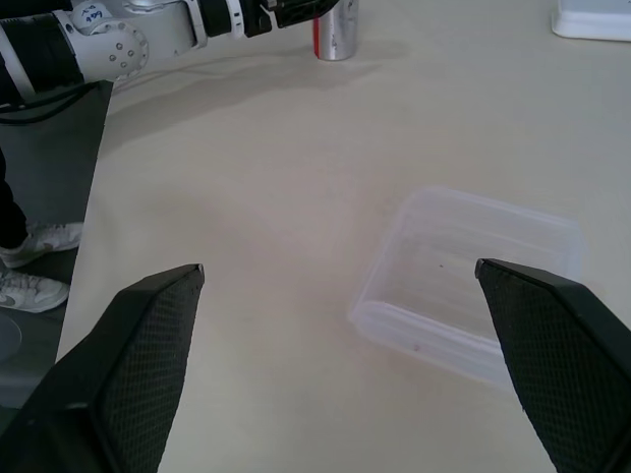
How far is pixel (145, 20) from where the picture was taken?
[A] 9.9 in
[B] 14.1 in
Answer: B
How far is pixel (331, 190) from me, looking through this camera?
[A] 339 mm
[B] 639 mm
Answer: A
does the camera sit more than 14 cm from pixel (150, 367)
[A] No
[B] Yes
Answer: A
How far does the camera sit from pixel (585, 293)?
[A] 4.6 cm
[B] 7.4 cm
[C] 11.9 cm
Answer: B
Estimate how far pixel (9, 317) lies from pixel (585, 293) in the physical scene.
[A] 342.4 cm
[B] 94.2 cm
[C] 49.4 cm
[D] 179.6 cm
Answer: C
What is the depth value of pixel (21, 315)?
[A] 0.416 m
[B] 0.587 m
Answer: A
